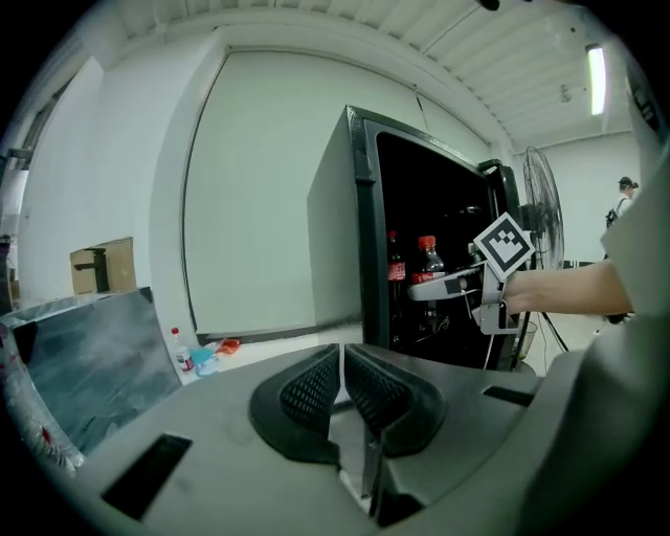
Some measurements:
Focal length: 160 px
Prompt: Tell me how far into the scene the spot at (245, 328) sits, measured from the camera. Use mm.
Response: About 723 mm.

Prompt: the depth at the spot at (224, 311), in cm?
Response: About 68.1 cm from the camera.

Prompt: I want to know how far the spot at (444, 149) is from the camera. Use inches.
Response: It's about 7.6 in away.

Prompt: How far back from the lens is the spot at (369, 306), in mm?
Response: That's 159 mm.

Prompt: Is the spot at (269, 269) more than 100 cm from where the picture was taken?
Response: No.

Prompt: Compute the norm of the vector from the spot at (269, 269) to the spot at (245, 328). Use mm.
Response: My estimate is 337 mm.

